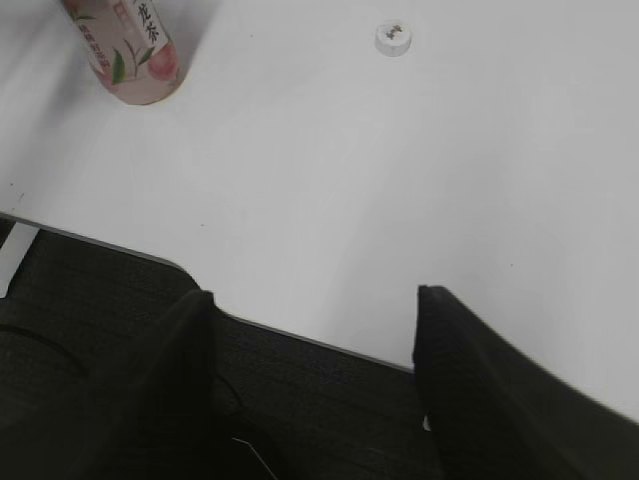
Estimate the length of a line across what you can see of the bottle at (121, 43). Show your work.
True size: about 5.7 cm
Opposite edges: (88, 59), (162, 25)
Size in pixels = sqrt((162 - 88)^2 + (59 - 25)^2) = 81 px
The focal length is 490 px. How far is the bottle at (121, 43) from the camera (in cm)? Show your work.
Distance from the camera = focal length * true size / size in pixels = 490 * 5.7 / 81 = 34.5 cm
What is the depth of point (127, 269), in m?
1.202
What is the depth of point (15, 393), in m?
1.113
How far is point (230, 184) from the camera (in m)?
0.369
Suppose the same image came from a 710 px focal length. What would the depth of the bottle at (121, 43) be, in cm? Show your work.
Distance from the camera = focal length * true size / size in pixels = 710 * 5.7 / 81 = 50.0 cm
